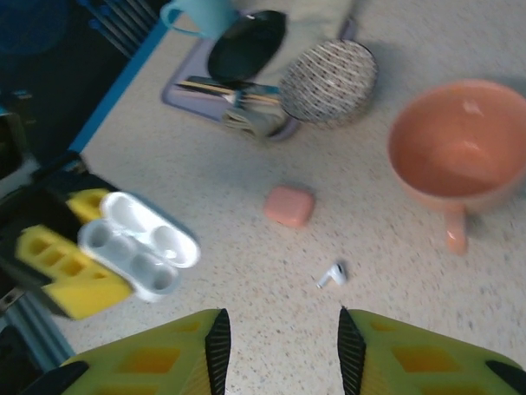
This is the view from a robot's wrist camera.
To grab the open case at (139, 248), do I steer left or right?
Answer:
Left
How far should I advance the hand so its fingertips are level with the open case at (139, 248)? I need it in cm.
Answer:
9.0cm
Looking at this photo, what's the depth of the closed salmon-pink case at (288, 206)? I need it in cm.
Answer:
39.2cm
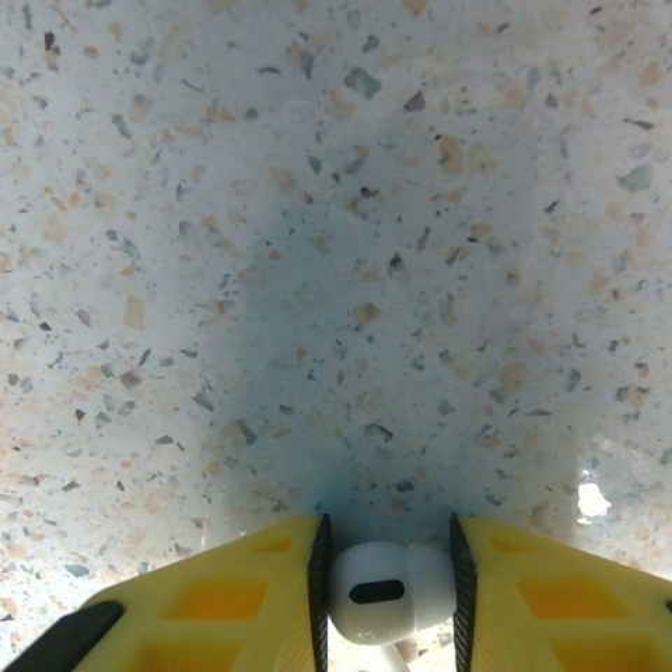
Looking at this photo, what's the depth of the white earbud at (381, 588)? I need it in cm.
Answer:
8.4cm
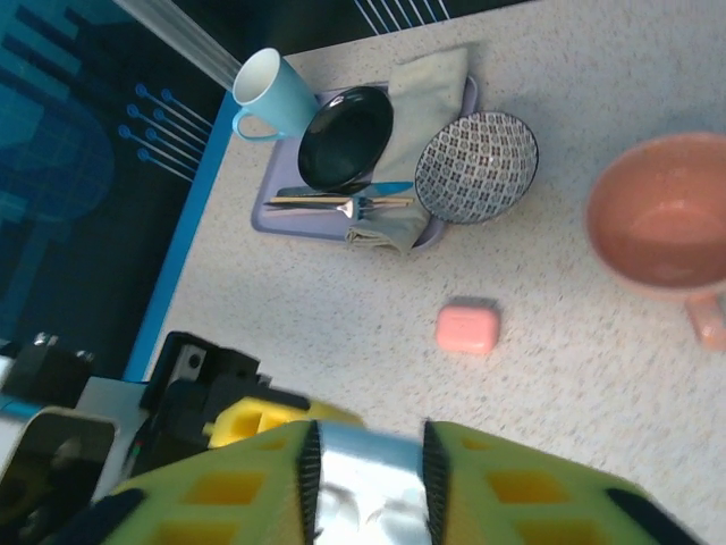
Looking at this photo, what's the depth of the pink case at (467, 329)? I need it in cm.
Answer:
41.3cm
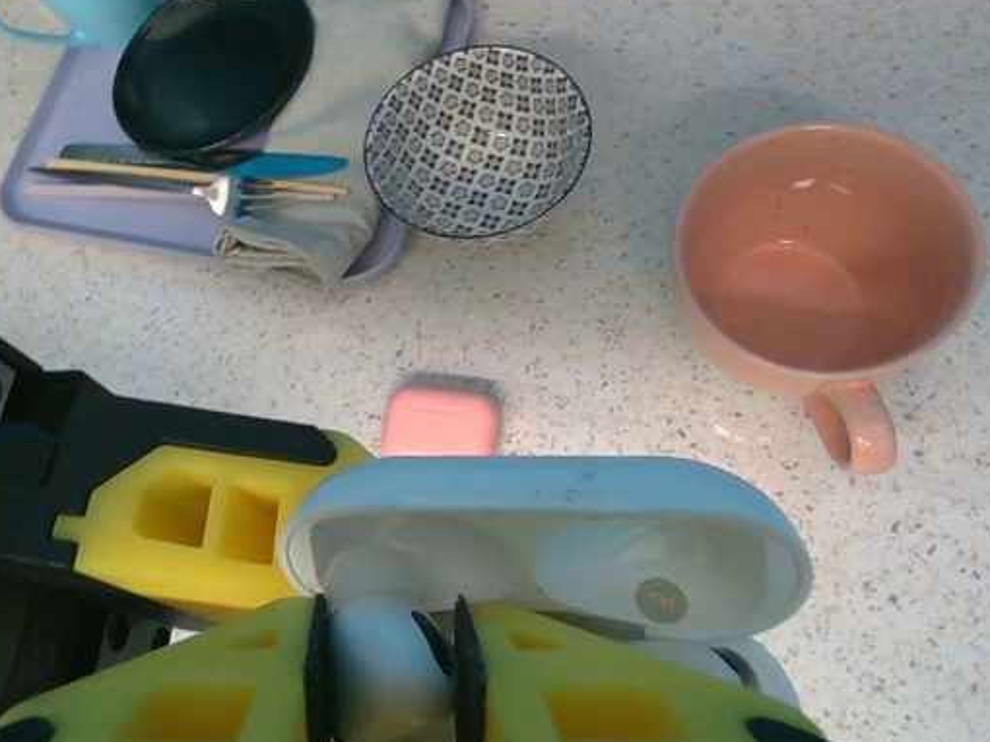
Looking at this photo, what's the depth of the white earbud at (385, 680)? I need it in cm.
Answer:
8.5cm
